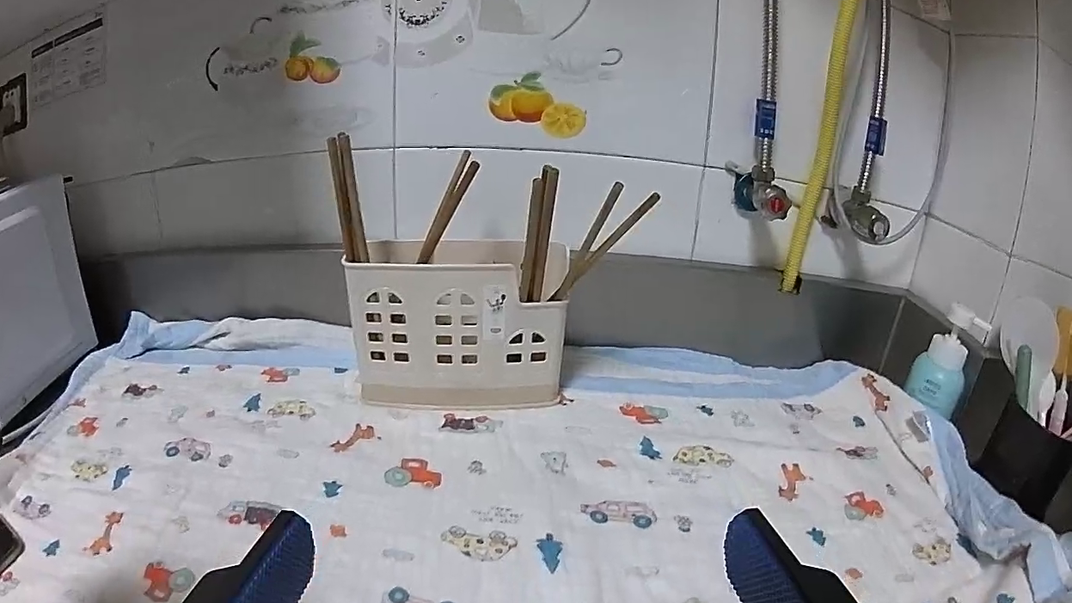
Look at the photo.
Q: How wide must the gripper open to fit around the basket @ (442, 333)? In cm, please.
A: 19.0 centimeters
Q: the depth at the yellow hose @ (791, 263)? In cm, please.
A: 54.6 centimeters
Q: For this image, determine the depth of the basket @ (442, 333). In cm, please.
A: 45.8 centimeters
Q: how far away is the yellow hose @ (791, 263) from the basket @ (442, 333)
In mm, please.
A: 403 millimeters
